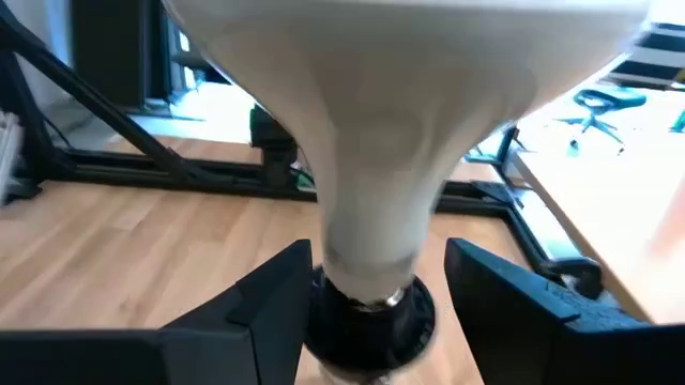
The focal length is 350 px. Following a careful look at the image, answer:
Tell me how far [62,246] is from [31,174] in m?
0.181

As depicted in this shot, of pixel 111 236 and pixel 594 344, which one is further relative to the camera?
pixel 111 236

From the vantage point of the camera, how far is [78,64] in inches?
93.41

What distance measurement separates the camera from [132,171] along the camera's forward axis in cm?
55.5

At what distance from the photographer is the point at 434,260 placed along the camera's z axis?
1.527ft

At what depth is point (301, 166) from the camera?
0.560 meters

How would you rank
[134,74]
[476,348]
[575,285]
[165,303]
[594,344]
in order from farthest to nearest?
[134,74] → [575,285] → [165,303] → [476,348] → [594,344]

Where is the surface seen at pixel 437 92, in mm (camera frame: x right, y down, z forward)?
(16, -19, 64)

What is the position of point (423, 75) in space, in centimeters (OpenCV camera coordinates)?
(1.3, -2.1, 6.1)

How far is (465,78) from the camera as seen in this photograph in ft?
0.204

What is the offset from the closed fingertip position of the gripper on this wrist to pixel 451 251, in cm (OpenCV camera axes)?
(2.0, -0.1, -0.7)

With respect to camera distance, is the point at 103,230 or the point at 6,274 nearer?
the point at 6,274

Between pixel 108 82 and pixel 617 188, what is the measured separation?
290.9 cm

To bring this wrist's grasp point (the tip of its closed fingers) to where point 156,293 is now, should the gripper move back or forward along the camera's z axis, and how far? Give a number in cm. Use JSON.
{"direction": "forward", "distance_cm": 27.1}

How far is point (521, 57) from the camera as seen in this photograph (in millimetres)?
61

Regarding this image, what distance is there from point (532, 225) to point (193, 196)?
0.525m

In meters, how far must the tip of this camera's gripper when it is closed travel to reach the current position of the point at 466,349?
0.305

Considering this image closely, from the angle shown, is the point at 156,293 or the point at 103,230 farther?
the point at 103,230

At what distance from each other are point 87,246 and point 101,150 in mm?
246

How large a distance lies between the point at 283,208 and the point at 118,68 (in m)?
2.519

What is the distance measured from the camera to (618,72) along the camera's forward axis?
1672 mm

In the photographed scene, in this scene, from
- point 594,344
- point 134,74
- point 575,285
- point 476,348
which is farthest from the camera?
point 134,74

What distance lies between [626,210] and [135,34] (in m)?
2.747

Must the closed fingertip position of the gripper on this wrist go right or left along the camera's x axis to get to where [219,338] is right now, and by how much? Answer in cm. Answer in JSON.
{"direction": "left", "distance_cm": 2.8}

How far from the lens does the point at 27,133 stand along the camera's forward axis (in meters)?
0.491

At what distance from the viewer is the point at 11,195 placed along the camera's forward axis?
1.599ft

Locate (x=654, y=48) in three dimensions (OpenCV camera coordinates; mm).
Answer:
(1424, -675, 1604)
